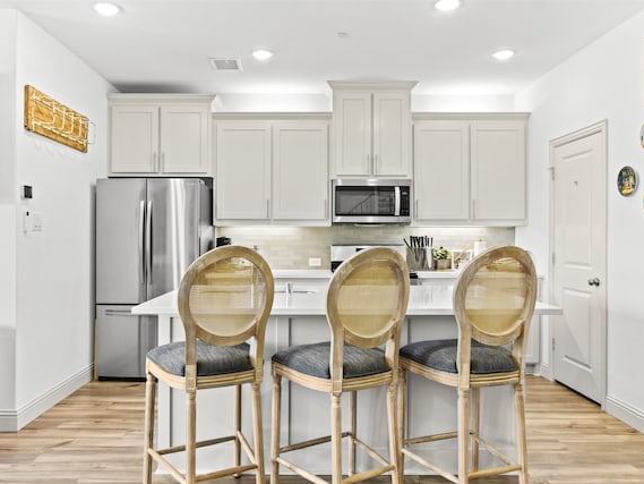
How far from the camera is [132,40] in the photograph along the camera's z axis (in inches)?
147

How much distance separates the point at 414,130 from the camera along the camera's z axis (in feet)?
15.9

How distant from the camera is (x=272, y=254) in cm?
510

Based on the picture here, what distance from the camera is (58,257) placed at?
12.3ft

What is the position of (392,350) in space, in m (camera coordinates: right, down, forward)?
(0.28, 0.44, 2.06)

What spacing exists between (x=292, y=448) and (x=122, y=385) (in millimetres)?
2459

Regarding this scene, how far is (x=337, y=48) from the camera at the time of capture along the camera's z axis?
3.88m

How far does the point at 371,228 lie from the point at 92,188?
8.48 ft

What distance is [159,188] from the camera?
14.1 feet

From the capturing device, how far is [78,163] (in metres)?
4.12

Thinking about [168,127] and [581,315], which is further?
[168,127]

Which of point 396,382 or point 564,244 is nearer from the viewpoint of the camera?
point 396,382

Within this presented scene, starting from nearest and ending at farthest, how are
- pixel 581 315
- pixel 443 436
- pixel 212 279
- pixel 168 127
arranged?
pixel 212 279
pixel 443 436
pixel 581 315
pixel 168 127

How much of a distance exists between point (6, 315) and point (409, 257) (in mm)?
3367

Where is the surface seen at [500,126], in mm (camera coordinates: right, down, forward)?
(1702, -1098, 4862)

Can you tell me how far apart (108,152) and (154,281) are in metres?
1.37

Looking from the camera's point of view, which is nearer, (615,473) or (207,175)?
(615,473)

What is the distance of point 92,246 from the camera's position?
4.38 m

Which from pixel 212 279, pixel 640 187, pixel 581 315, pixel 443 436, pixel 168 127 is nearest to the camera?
pixel 212 279

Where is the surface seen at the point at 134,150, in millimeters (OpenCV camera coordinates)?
(-1739, -848, 4748)

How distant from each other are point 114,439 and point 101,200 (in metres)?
2.10

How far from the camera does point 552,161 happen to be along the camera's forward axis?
4.36m

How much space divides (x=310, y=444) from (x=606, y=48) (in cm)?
331
